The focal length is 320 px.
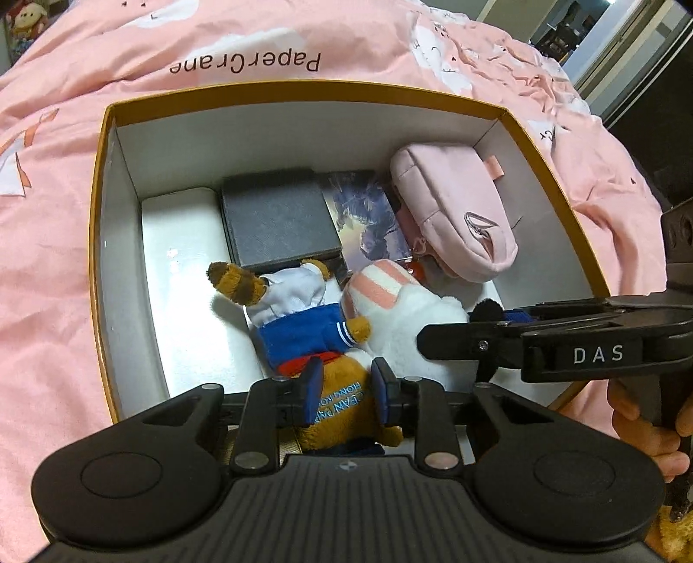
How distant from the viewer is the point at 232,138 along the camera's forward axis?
17.6 cm

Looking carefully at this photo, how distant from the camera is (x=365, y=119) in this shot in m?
0.204

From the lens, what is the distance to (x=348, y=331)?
0.165 meters

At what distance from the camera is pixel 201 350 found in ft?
0.544

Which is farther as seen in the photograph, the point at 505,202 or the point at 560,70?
the point at 560,70

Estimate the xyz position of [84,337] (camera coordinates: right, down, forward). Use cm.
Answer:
(-15.2, 2.7, 13.9)

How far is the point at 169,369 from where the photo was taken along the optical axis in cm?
15.5

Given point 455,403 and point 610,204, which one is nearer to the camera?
point 455,403

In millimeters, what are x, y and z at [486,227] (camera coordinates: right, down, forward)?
(105, -48, 229)

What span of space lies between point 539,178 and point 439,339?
0.175 metres

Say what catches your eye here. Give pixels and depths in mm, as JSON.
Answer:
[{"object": "orange-rimmed box", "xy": [98, 182], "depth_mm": 99}, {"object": "brown plush toy", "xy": [341, 411], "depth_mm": 131}]

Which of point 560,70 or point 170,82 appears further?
point 560,70

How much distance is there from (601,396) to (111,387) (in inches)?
13.64

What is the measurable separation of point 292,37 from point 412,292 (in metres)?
0.317

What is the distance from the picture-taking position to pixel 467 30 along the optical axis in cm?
69.4

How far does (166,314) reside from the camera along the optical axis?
16.5 cm

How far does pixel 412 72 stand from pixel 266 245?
1.046 feet

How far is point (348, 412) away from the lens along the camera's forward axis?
0.132 m
